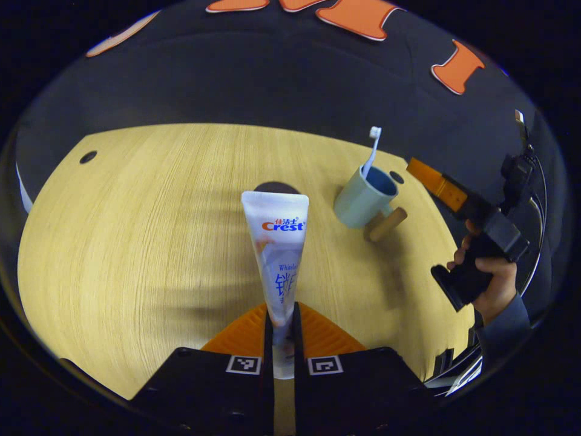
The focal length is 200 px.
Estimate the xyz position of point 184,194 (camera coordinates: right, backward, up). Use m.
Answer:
(-0.175, -0.287, 0.045)

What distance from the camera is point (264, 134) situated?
476mm

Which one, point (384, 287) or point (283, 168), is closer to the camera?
point (384, 287)

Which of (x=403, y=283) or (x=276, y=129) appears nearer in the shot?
(x=403, y=283)

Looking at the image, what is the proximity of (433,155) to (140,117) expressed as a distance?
1.061 meters

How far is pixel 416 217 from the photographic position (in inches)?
16.84

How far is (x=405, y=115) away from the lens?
17.56 inches

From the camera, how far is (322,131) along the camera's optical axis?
0.531 meters

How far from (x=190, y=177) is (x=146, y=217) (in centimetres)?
11.9

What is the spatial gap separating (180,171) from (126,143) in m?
0.256

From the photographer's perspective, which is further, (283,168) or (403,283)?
(283,168)

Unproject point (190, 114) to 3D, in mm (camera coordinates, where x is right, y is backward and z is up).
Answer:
(-276, -419, 333)

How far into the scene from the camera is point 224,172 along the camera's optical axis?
0.342 meters

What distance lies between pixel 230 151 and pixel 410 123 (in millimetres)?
560

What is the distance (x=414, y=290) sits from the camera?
28.8cm

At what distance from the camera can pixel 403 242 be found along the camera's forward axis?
13.98 inches

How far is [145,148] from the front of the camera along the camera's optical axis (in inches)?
13.55
